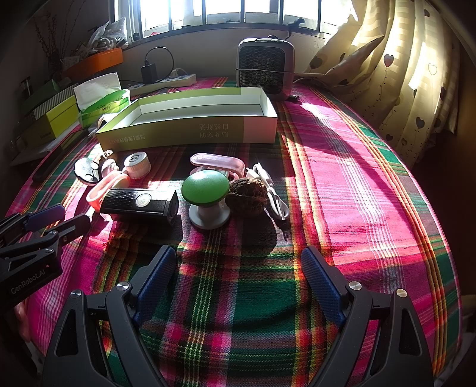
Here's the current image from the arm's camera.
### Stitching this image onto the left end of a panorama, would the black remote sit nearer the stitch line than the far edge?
no

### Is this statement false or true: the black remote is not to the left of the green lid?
false

